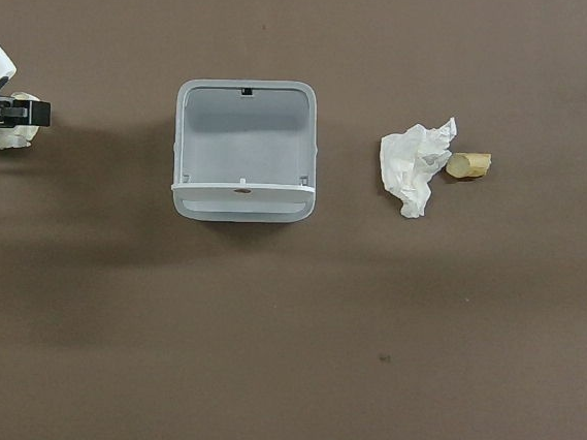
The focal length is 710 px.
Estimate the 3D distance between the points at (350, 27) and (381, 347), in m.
0.40
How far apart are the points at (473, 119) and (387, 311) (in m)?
0.26
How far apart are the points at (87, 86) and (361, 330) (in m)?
0.46
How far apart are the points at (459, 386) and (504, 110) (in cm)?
34.6
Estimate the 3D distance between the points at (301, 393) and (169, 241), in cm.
24.1
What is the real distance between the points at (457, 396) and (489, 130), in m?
0.33
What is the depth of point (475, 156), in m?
0.86
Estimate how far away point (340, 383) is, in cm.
84.8
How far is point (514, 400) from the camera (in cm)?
84.7
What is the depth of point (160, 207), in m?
0.87
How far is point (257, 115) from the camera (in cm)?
88.2
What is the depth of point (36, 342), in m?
0.85
